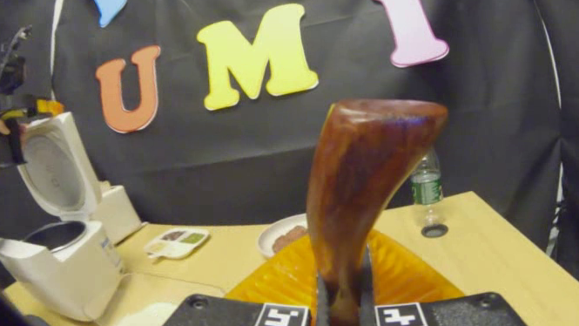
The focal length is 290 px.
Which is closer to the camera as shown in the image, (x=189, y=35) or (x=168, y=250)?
(x=168, y=250)

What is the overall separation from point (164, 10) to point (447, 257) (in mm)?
1109

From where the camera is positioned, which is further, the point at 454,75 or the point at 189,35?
the point at 189,35

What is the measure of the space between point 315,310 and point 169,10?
1.02 meters

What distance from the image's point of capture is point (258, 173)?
2.764 feet

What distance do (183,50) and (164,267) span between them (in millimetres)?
711

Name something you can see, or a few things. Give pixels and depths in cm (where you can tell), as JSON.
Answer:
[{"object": "bottle", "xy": [426, 188], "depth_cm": 52.1}, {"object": "plate", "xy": [279, 230], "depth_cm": 68.2}, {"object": "rice cooker", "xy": [64, 262]}, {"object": "small tray", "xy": [178, 242], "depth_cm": 67.4}, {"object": "wooden table", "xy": [521, 271], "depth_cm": 28.4}]

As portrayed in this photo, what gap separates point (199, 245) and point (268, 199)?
0.910ft

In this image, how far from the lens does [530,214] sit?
680 mm

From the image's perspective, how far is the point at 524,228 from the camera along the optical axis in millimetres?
700

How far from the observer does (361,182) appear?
0.244 feet

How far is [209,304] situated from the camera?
0.259ft

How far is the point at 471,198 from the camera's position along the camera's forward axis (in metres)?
0.59

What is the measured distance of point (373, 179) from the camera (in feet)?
0.24

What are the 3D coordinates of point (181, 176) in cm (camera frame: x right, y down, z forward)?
(-35.5, 6.0, 87.6)

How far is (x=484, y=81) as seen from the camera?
61.1 cm

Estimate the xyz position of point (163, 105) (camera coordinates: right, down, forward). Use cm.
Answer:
(-41.7, -18.9, 83.2)

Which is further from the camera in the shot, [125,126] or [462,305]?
[125,126]
